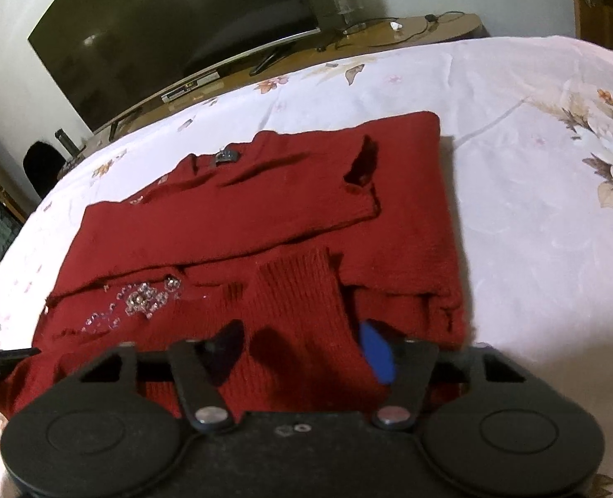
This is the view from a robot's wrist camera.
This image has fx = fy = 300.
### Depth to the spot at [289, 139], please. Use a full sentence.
The range from the camera to the spot at [289, 139] is 29 centimeters.

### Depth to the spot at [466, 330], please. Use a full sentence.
The range from the camera to the spot at [466, 330] is 14 centimeters.

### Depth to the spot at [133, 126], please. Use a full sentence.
The range from the camera to the spot at [133, 126] is 107 centimeters.

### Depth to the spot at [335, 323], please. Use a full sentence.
The range from the camera to the spot at [335, 323] is 14 centimeters.

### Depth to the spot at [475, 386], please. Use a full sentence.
The range from the camera to the spot at [475, 386] is 6 centimeters.

